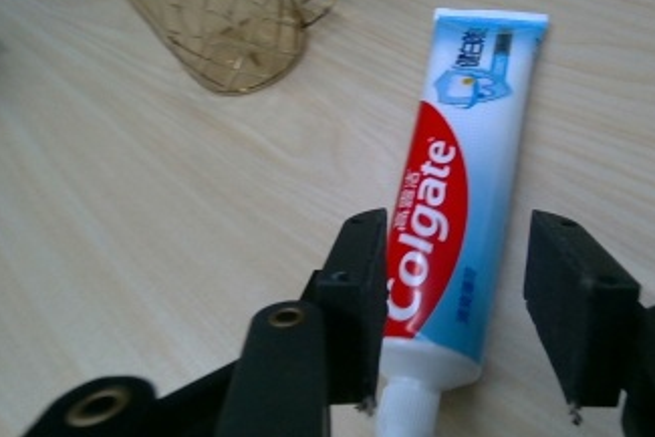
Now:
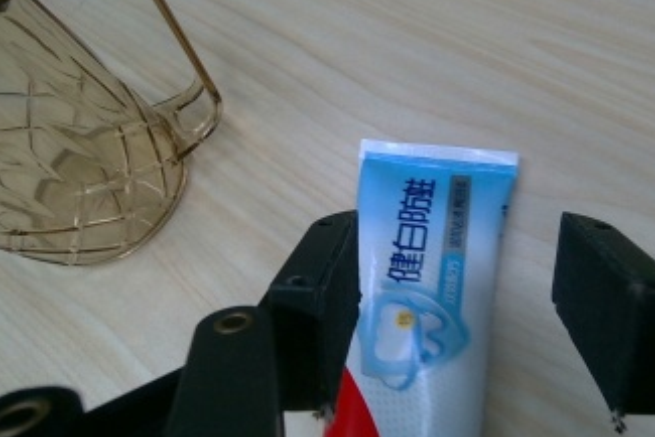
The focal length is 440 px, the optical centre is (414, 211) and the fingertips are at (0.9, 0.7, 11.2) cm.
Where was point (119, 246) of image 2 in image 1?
[258, 81]
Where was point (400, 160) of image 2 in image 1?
[463, 20]
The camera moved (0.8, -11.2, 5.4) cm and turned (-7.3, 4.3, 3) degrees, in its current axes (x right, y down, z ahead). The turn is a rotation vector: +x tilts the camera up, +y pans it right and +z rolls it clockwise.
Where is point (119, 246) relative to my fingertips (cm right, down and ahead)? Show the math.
Match in image 1: (258, 81)
Lens distortion: small
Without the rotation = (258, 81) rotated by (7.3, -4.3, -3) degrees = (202, 22)
Parallax in y = 22 - 246 = -224 px
Pixels from centre = 22 - 211 = -189 px
Depth = (focal length · move down - pixels from centre · move ahead) / parallax = (440 · (-11.2) - (-189) · 5.4) / (-224) = (-4928 - (-1020.6)) / (-224) = -3907.4 / (-224) = 17.4 cm
Right of the camera = (x - centre x) · depth / focal length = (119 - 414) · 17.4 / 440 = -11.7 cm
Down from the camera = (y - centre y) · depth / focal length = (246 - 211) · 17.4 / 440 = 1.4 cm
From the fingertips = (right, down, depth) - fingertips = (-11.7, 1.4, 17.4) - (0.9, 0.7, 11.2) = (-12.6, 0.7, 6.2) cm
Would the fingertips close on that exact spot? no
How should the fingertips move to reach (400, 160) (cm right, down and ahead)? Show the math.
Match in image 1: (463, 20)
Lens distortion: small
Without the rotation = (463, 20) rotated by (7.3, -4.3, -3) degrees = (420, -51)
Parallax in y = -51 - 160 = -211 px
Pixels from centre = -51 - 211 = -262 px
Depth = (focal length · move down - pixels from centre · move ahead) / parallax = (440 · (-11.2) - (-262) · 5.4) / (-211) = (-4928 - (-1414.8)) / (-211) = -3513.2 / (-211) = 16.7 cm
Right of the camera = (x - centre x) · depth / focal length = (400 - 414) · 16.7 / 440 = -0.5 cm
Down from the camera = (y - centre y) · depth / focal length = (160 - 211) · 16.7 / 440 = -1.9 cm
From the fingertips = (right, down, depth) - fingertips = (-0.5, -1.9, 16.7) - (0.9, 0.7, 11.2) = (-1.4, -2.6, 5.5) cm
Would the fingertips close on that exact spot? no
